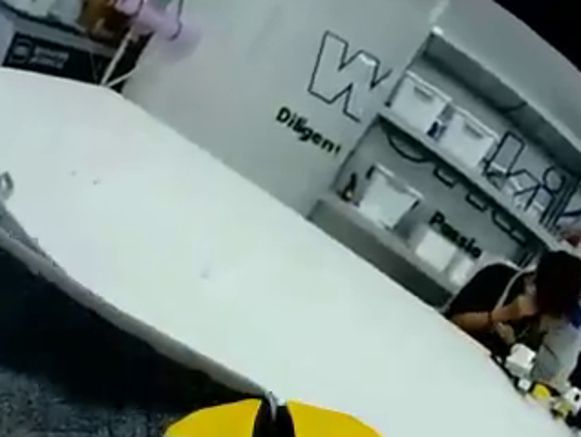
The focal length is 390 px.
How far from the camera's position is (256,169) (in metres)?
2.743

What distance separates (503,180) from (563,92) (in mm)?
873

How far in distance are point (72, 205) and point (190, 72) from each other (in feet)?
8.108

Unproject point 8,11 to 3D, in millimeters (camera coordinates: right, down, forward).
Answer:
(-1546, -1176, 1492)

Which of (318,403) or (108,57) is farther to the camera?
(108,57)

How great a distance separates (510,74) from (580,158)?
81.2 centimetres

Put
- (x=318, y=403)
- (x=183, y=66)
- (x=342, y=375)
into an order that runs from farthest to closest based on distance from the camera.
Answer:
1. (x=183, y=66)
2. (x=342, y=375)
3. (x=318, y=403)

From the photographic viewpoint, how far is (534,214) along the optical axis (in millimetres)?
2462

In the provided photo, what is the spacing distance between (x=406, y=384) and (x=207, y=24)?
8.850ft

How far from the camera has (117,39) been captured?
7.963ft

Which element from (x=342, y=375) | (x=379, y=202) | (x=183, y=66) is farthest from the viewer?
(x=183, y=66)

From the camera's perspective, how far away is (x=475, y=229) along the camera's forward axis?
2.538 meters

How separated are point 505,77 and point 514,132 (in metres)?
0.706

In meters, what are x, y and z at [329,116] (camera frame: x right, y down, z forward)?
(0.278, -0.709, 2.611)

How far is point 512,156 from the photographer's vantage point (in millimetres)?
2423

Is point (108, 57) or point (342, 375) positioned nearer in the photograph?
point (342, 375)

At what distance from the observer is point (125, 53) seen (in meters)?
2.455

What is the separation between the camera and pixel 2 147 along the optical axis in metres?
0.392

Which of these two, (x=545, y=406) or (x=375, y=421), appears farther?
(x=545, y=406)

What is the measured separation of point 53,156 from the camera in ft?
1.515

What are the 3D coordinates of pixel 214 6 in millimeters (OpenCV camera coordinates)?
(-527, -1545, 2465)

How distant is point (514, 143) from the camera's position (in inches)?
94.51

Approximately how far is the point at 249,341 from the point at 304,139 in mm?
2384
